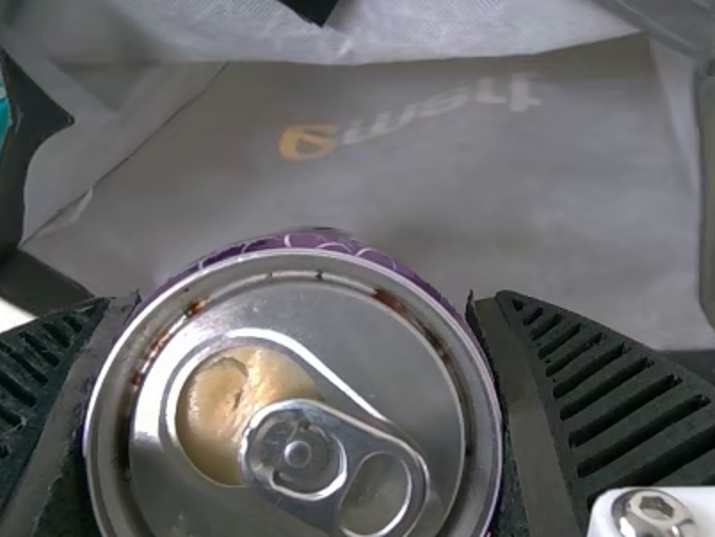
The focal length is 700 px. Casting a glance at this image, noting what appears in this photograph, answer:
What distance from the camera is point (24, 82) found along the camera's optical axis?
0.771ft

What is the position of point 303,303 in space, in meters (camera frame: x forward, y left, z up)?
(0.093, 0.007, -0.005)

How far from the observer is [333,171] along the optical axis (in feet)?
1.400

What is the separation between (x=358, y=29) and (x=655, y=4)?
0.098m

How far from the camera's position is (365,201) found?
40.8 centimetres

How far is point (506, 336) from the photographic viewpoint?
10.3 centimetres

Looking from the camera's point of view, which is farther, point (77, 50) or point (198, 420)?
point (77, 50)

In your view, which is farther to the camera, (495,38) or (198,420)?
(495,38)

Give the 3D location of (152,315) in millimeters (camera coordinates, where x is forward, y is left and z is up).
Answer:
(93, 27, -6)

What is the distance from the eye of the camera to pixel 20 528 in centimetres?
7.2

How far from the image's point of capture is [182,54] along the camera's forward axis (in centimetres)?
27.4

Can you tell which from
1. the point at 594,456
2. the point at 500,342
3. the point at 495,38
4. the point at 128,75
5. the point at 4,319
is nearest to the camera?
the point at 594,456

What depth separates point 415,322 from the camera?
94 millimetres

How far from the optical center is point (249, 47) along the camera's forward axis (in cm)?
25.8

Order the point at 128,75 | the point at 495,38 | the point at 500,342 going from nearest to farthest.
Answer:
the point at 500,342 → the point at 495,38 → the point at 128,75

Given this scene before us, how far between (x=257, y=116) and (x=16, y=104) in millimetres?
250

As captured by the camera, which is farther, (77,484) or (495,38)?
(495,38)

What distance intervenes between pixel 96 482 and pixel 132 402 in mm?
11

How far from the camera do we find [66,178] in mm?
269

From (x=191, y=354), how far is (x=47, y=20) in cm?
20.4

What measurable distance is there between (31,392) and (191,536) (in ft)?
0.093

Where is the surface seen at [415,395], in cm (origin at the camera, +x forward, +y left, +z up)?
(9.2, -0.8, -1.7)
